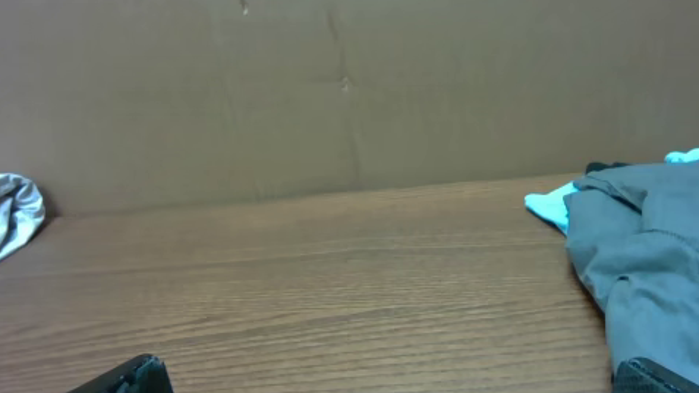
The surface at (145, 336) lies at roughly 0.43 meters from the camera.
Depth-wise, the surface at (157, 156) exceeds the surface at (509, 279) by 0.26 meters.
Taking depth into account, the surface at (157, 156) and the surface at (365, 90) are 0.30 meters apart.
